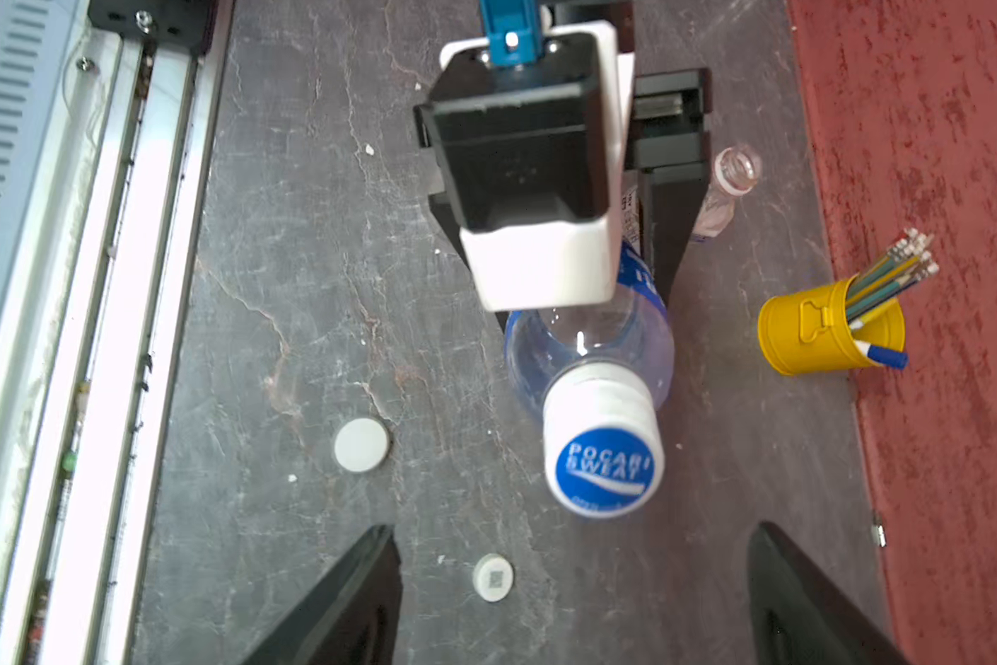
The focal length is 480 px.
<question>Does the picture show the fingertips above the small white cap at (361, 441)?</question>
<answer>no</answer>
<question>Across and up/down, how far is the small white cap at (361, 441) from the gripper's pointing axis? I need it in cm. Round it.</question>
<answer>left 16, down 17</answer>
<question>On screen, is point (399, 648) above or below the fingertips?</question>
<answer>below</answer>
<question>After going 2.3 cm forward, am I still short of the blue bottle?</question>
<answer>yes</answer>
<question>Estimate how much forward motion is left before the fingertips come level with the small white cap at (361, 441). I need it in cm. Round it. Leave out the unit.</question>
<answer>21</answer>
